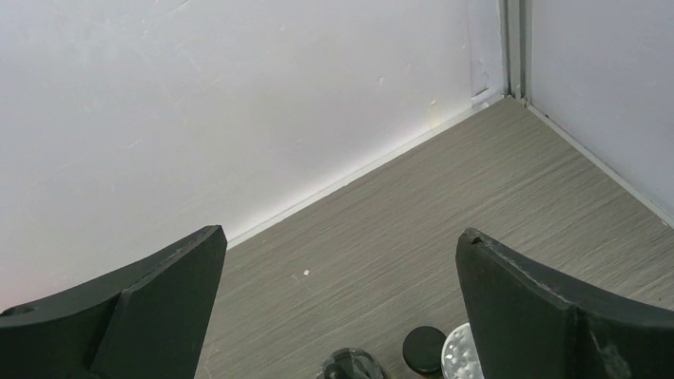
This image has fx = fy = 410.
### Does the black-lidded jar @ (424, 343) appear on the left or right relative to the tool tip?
right

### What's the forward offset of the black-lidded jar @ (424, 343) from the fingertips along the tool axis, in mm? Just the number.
42

